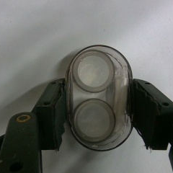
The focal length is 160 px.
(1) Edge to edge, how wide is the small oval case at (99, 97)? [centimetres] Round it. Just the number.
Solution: 4
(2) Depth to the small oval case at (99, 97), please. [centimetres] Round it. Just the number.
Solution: 9
